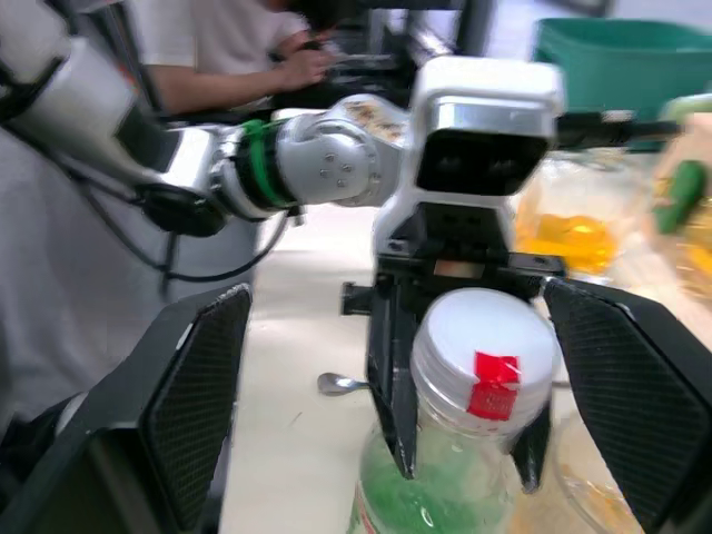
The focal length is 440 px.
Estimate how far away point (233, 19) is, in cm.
91.8
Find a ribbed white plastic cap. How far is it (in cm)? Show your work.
Location: (485, 362)
Opposite edges: (415, 340), (550, 383)
Size in pixels = √((550 - 415)² + (383 - 340)²) = 142 px
True size ≈ 3.3 cm
Distance from the camera = focal length × true size / size in pixels = 440 × 3.3 / 142 = 10.2 cm
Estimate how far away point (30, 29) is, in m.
0.219
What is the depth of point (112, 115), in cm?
26.4
